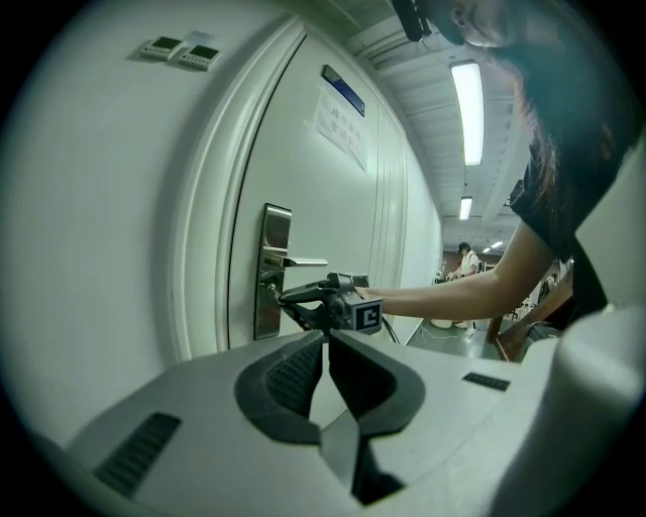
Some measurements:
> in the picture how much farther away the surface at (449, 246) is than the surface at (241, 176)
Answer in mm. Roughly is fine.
3138 millimeters
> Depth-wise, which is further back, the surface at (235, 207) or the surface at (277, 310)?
the surface at (277, 310)
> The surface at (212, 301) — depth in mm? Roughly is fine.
256 millimeters
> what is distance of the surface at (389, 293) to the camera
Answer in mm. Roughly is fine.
292 millimeters
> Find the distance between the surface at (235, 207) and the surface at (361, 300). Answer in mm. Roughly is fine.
298 millimeters
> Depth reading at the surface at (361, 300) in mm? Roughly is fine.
234 millimeters
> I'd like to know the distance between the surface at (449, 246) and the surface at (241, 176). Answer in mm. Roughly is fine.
4716 millimeters
